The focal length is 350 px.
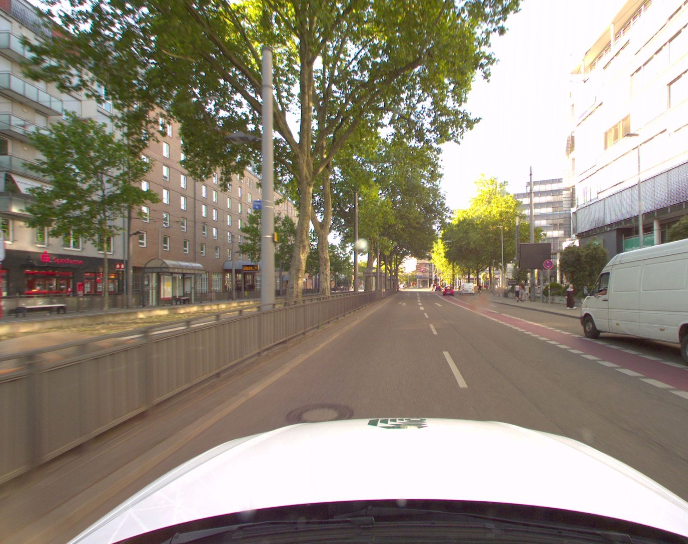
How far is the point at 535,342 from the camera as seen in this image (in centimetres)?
933

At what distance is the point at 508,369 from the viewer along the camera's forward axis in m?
6.33

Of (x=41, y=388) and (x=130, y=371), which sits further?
(x=130, y=371)

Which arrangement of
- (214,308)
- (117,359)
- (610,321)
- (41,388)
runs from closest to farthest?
(41,388), (117,359), (610,321), (214,308)

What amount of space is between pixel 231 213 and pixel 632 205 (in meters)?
55.2

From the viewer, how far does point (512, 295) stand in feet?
124

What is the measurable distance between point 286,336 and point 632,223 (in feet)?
110

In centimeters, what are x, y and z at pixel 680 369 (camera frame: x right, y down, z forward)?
(640, 183, 586)

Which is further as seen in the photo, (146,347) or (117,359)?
(146,347)

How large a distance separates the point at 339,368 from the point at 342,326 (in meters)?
5.99

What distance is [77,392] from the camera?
3.29m

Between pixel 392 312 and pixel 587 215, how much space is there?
28.1 m

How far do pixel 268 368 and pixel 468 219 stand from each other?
58386mm

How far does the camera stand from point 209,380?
17.1ft

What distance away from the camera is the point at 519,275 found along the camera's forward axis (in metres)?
36.6

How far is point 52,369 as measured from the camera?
11.2ft

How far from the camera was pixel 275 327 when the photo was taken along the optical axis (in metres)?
7.56

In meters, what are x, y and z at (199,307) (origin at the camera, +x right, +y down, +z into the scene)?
(-9.38, 2.39, 25.17)

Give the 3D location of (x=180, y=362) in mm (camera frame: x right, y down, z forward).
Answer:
(-1936, 1097, 4600)

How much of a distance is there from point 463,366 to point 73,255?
37199 mm

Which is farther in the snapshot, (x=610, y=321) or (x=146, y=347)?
(x=610, y=321)

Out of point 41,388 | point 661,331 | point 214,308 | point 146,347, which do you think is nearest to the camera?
point 41,388

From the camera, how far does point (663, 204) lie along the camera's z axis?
2359 centimetres
